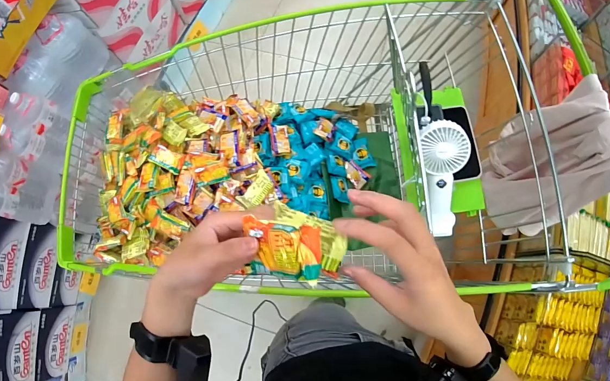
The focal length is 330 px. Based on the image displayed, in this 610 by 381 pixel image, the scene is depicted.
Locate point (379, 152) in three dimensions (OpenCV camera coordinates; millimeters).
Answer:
(207, -106, 908)

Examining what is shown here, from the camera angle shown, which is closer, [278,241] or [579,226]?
[278,241]

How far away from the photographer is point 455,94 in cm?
63.0

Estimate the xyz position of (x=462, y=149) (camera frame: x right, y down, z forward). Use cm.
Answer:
(24.9, -6.6, 48.4)

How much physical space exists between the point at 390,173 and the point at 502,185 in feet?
1.022

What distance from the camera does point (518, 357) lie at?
57.0 cm

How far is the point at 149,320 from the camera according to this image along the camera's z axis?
29.2 cm

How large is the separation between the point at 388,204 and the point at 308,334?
0.293 m

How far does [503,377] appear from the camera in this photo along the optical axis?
277 mm

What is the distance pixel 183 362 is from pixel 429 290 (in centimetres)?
23.7

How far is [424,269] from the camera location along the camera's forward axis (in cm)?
23.4

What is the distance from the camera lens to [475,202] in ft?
1.899

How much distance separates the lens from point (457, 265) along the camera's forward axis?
1128mm

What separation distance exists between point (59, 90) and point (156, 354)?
37.50 inches

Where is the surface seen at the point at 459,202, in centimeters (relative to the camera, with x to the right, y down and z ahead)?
(29.2, 2.1, 58.7)

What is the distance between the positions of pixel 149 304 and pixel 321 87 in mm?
1342

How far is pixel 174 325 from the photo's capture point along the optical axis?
0.297 meters

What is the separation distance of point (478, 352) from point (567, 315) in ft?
1.726

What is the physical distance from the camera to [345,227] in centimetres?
23.9
